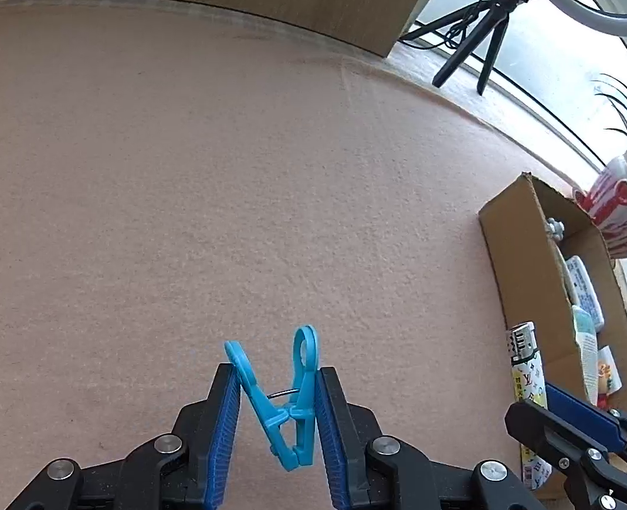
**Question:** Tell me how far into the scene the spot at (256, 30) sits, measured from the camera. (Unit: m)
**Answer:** That's 0.326 meters.

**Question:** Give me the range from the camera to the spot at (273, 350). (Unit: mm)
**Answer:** Approximately 178 millimeters.

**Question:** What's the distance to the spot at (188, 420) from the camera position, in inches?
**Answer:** Roughly 3.3 inches from the viewpoint.

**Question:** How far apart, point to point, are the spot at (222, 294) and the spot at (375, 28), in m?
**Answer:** They're about 0.386 meters apart.

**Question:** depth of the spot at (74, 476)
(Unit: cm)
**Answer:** 5.3 centimeters.

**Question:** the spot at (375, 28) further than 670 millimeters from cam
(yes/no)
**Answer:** No.

